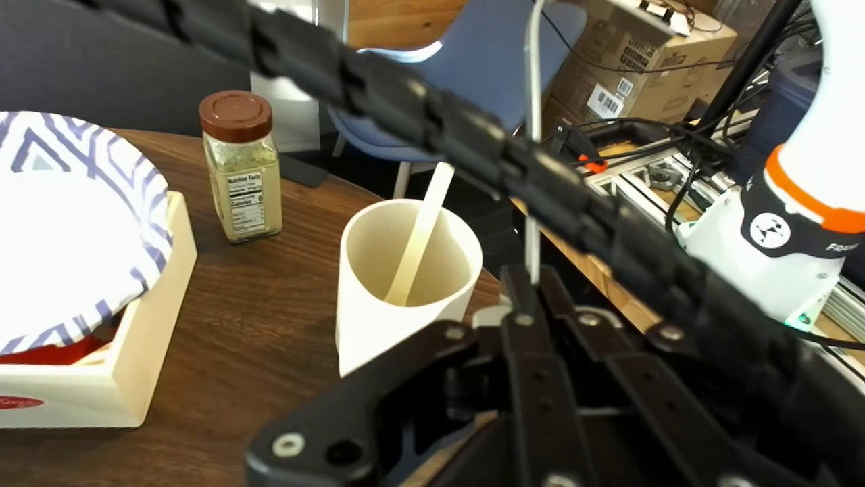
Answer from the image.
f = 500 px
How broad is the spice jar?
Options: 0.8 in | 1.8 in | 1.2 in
1.8 in

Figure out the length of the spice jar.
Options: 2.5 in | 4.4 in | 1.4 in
4.4 in

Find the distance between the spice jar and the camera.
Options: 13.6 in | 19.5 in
13.6 in

